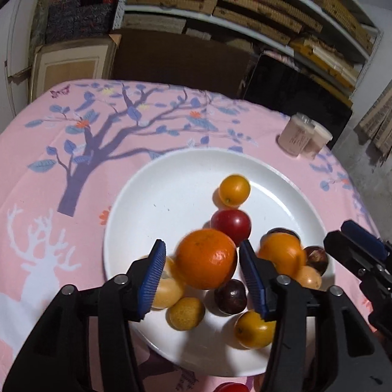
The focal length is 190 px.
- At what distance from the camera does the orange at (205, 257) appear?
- 10.7cm.
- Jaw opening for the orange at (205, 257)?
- 4.1cm.
